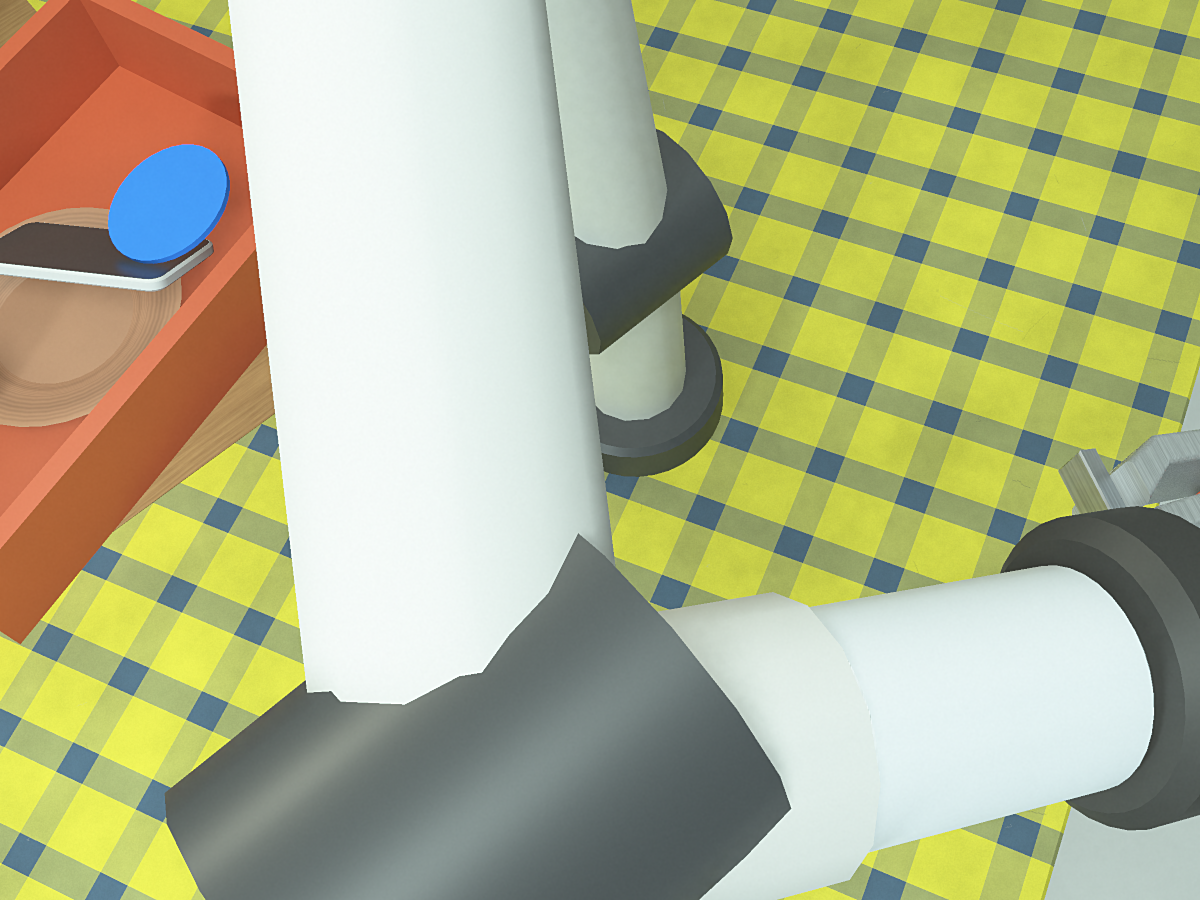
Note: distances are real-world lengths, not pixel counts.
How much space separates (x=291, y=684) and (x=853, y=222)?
0.456 m

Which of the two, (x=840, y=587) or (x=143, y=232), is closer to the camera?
(x=840, y=587)

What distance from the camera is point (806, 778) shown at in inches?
10.03

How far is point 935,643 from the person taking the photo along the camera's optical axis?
0.921 feet

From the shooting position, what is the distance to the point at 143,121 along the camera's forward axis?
97.1 cm

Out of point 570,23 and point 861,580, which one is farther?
point 861,580

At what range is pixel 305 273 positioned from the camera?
0.789 feet

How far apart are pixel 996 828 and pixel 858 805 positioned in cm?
49.4

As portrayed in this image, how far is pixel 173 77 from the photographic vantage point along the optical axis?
95.7 centimetres

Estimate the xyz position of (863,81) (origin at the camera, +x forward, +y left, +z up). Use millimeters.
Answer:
(932, -181, 253)

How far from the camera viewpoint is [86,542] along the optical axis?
0.815 meters

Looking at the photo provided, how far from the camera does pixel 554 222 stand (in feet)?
0.826

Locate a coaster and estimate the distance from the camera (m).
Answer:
(169,204), 0.857 m

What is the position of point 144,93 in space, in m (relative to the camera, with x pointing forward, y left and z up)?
(0.983, 0.330, 0.258)

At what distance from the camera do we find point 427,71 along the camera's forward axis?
23.8 cm

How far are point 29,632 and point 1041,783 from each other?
0.678 metres

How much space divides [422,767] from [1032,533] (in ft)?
0.579

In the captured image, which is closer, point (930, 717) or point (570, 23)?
point (930, 717)
